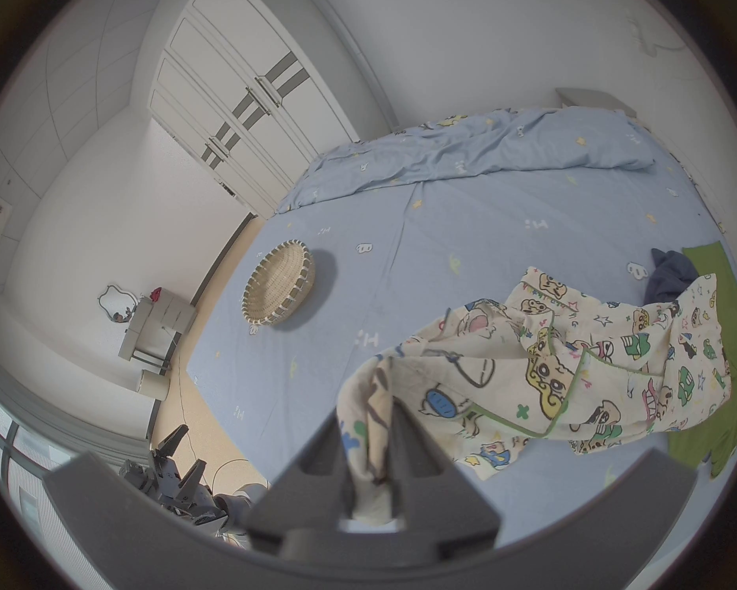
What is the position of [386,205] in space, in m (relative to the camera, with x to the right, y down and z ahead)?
(0.055, -0.273, 0.597)

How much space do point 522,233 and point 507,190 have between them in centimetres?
15.2

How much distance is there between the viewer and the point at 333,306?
1.579 ft

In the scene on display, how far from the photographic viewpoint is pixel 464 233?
1.358 feet

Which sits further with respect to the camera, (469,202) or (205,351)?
(205,351)

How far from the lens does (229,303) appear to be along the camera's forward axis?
78.1cm

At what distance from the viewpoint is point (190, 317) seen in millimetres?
2301

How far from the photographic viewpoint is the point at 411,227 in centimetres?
49.9

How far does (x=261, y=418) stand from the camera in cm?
40.9

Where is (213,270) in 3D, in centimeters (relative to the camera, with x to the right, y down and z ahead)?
(-244.8, -39.1, 272.3)

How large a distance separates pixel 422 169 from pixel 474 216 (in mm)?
268

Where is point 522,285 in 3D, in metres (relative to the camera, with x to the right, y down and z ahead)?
(0.261, -0.016, 0.298)

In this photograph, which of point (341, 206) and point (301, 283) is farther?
point (341, 206)

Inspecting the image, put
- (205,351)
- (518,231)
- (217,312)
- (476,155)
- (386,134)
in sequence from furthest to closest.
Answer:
(386,134), (217,312), (205,351), (476,155), (518,231)

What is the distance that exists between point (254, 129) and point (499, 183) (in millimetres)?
1560

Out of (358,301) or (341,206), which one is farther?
(341,206)

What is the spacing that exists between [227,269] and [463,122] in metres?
3.201

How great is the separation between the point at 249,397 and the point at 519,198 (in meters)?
0.840

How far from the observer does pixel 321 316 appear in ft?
1.586

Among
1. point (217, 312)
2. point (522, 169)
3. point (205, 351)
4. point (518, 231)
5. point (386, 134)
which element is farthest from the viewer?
point (386, 134)

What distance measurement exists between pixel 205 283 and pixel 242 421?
10.331ft

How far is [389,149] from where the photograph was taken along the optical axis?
69.7 centimetres
